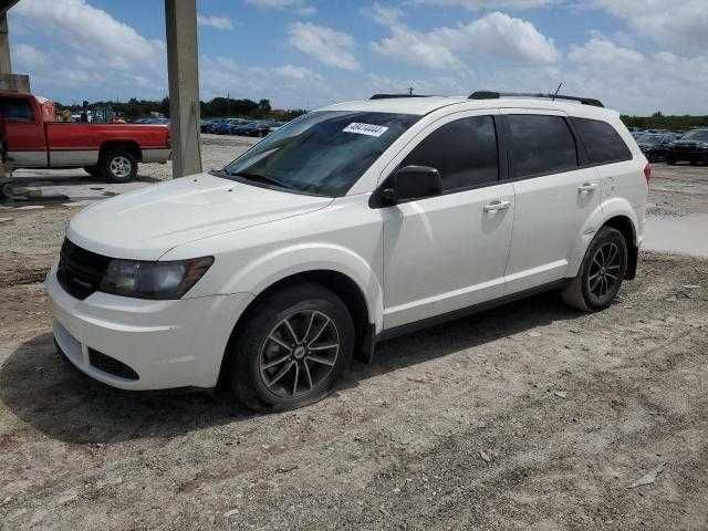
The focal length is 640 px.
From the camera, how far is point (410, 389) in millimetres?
4008

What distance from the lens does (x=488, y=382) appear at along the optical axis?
4.16 meters

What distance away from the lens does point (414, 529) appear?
2691mm

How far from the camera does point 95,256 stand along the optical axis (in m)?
3.32

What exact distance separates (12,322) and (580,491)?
4.27 metres

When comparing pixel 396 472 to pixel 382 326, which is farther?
pixel 382 326

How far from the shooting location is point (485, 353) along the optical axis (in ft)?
15.2

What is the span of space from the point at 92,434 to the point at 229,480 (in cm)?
88

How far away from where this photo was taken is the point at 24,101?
43.0ft

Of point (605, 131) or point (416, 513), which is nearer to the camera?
point (416, 513)

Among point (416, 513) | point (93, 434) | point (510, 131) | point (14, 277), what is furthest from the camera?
point (14, 277)

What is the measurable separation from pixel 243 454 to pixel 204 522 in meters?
0.54

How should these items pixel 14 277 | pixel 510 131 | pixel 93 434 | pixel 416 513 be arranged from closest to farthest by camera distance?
pixel 416 513
pixel 93 434
pixel 510 131
pixel 14 277

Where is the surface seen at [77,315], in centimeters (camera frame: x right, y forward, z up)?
(-142, 328, -26)

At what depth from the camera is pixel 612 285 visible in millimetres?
5660

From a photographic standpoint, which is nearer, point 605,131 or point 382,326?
point 382,326

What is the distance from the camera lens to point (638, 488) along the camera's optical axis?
3023 mm

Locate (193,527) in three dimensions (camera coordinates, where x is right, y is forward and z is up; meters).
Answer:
(-0.68, 2.68, -1.10)

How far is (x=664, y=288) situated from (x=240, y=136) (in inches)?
1757

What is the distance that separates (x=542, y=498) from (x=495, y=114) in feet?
8.88

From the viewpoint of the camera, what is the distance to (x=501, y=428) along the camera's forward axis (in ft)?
11.7

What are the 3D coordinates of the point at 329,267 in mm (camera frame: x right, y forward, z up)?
(-139, 3557, -9)

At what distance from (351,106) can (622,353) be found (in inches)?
107
